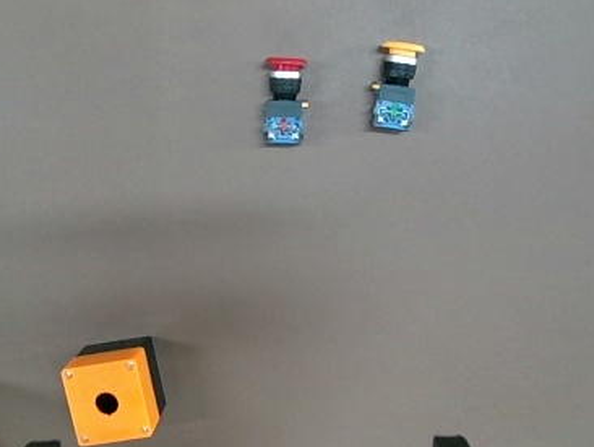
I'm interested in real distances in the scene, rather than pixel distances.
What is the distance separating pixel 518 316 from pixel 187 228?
0.337 m

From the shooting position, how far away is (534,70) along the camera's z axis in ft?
1.907

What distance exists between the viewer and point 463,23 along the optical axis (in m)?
0.575

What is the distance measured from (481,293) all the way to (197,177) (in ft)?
0.980

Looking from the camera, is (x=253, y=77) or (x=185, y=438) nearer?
(x=253, y=77)

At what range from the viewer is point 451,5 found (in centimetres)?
57.2

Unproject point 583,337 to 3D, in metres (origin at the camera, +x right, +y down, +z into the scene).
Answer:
(0.284, 0.113, 0.625)

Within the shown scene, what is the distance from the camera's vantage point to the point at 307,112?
590 millimetres

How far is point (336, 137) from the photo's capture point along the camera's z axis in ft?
1.949

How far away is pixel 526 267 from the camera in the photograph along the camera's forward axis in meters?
0.613

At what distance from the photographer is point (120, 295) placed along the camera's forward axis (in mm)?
622

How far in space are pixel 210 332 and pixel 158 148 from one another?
18.8 centimetres

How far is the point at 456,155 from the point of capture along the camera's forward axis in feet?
1.954

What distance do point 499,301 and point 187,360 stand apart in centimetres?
31.5

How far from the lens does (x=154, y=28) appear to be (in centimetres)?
57.8

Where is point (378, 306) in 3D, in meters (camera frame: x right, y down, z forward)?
(0.081, 0.081, 0.622)

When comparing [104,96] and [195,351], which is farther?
[195,351]

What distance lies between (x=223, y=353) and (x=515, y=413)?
0.303 m

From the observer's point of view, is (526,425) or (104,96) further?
(526,425)

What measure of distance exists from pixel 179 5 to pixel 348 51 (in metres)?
0.161

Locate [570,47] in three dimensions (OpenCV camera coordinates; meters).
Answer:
(0.252, -0.162, 0.577)
